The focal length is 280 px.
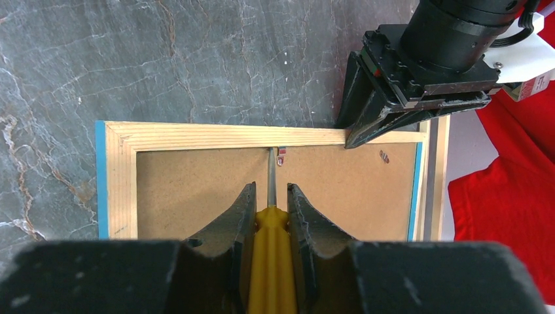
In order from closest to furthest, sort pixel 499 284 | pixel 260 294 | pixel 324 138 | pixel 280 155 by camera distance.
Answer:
pixel 499 284, pixel 260 294, pixel 280 155, pixel 324 138

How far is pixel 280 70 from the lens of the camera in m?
0.236

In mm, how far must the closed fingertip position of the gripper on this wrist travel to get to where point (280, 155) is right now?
88

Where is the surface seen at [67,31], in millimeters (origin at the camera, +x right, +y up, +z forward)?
(-102, 62, 137)

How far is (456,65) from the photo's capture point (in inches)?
7.85

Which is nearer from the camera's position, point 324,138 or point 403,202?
point 324,138

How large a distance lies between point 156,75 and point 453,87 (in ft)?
0.665

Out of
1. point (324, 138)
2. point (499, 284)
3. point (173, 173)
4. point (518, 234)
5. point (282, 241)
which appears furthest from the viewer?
point (518, 234)

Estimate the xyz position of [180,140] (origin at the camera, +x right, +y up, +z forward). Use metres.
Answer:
(-0.056, 0.010, 0.166)

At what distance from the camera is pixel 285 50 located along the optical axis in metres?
0.238

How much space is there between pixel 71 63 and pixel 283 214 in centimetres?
12.8

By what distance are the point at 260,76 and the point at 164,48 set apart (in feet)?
0.251

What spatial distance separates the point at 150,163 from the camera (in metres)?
0.164

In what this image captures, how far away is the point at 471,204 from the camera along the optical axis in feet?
1.230

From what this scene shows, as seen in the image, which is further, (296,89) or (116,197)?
(296,89)

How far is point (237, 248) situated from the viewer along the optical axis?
0.070 m

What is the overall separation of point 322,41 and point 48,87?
219 millimetres

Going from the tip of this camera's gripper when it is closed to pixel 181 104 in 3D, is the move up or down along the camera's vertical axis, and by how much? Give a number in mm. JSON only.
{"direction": "up", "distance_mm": 51}

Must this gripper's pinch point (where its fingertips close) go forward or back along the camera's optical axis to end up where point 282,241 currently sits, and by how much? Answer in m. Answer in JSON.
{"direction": "back", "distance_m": 0.043}

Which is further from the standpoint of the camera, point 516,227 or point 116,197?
point 516,227

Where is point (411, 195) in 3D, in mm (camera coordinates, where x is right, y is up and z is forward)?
(213, -59, 442)

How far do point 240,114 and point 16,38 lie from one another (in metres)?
0.127

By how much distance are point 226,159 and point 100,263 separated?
0.555 ft

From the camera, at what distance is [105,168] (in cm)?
14.0

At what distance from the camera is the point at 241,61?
20.9 centimetres

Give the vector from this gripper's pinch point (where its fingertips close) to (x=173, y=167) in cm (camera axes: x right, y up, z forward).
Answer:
(-6.2, 1.1, 2.4)

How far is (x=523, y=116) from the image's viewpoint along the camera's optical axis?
0.355 metres
